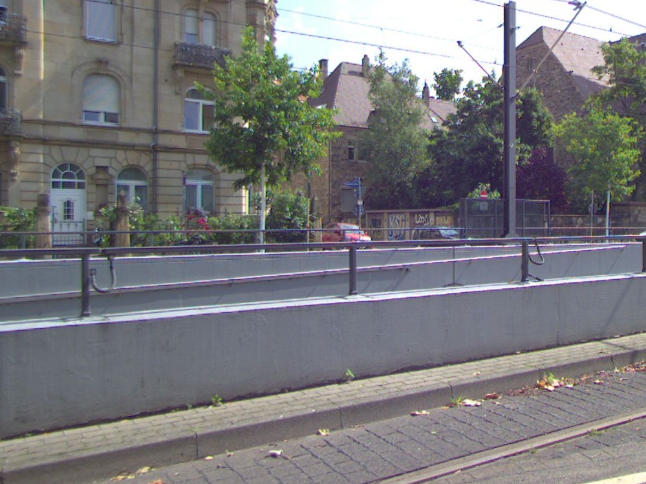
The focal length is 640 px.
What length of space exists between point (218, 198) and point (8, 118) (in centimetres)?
897

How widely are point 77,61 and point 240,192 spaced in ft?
29.1

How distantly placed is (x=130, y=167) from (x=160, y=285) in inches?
795

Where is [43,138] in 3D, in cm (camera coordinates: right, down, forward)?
(-1151, -424, 2931)

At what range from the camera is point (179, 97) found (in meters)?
31.6

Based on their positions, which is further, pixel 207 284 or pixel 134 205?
pixel 134 205

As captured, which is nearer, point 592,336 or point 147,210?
point 592,336

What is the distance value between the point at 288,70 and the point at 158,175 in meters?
10.3

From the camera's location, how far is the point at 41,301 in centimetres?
1177

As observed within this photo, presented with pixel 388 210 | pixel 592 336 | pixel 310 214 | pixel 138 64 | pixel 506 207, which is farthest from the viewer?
pixel 388 210

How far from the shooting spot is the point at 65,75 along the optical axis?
1165 inches

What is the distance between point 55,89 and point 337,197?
2866 centimetres

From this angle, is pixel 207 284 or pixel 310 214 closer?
pixel 207 284

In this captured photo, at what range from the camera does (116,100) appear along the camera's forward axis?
1204 inches

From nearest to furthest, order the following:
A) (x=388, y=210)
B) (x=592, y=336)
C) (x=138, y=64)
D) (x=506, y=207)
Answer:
1. (x=592, y=336)
2. (x=506, y=207)
3. (x=138, y=64)
4. (x=388, y=210)

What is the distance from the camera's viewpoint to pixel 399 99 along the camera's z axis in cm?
5139

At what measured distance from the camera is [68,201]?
30055 millimetres

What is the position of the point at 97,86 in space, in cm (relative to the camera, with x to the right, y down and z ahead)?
(-975, -665, 3032)

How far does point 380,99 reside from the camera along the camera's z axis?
51.8 meters

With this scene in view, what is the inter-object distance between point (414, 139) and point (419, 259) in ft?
118

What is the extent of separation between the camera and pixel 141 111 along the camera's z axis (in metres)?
30.9

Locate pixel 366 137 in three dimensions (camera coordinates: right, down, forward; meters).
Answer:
(3.62, -8.13, 51.18)

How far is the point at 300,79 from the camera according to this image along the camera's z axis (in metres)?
22.2
